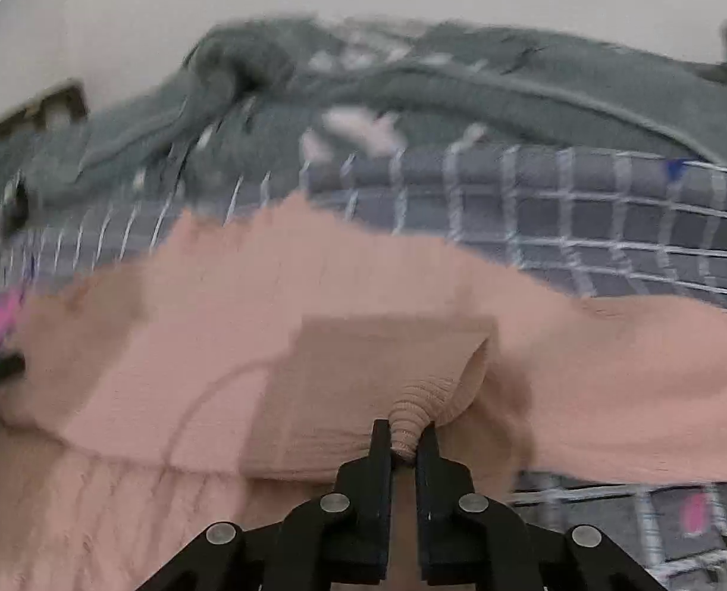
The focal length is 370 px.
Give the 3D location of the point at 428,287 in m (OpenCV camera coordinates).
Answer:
(0.038, -0.005, 0.212)

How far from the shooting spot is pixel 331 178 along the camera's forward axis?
0.986 ft

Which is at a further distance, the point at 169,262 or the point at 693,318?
the point at 169,262

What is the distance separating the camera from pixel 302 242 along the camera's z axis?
0.845 feet

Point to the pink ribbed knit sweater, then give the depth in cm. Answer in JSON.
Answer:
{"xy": [385, 349], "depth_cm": 16.3}

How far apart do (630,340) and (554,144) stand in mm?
182

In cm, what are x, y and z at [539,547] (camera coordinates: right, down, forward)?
(3.7, 5.3, 5.8)

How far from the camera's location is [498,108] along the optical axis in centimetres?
26.0

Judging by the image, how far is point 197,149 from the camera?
0.34 meters

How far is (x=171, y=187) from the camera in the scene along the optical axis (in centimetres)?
36.3

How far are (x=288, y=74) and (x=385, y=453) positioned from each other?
0.35m

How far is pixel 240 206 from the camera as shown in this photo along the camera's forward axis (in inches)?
13.08

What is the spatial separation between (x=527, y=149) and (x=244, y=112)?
271mm

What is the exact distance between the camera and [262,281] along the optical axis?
234 mm

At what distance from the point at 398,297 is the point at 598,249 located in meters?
0.16

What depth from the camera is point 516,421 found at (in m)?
0.13

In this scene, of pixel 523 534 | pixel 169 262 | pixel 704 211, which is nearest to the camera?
pixel 523 534

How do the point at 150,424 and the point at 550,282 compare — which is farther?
the point at 550,282
